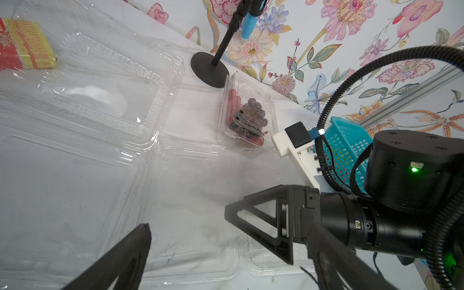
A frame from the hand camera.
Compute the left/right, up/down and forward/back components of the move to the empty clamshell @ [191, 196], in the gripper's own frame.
left: 5.8 centimeters, then down: 9.1 centimeters, then forward: 12.1 centimeters
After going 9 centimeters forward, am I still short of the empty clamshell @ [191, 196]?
yes
